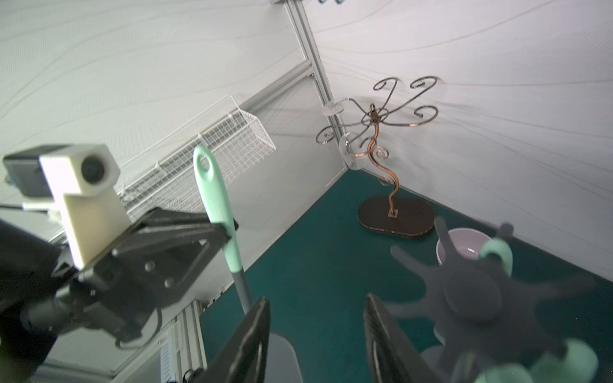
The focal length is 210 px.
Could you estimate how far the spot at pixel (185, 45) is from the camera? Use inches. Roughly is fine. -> The spot at pixel (185, 45) sits about 19 in away.
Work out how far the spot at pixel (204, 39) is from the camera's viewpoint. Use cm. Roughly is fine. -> Approximately 51 cm.
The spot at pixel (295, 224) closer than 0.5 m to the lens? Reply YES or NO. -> NO
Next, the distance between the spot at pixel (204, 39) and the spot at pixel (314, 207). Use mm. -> Close to 566 mm.
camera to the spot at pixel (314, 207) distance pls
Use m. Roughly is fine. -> About 0.81 m from the camera.
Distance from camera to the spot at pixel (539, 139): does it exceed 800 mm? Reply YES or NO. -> NO
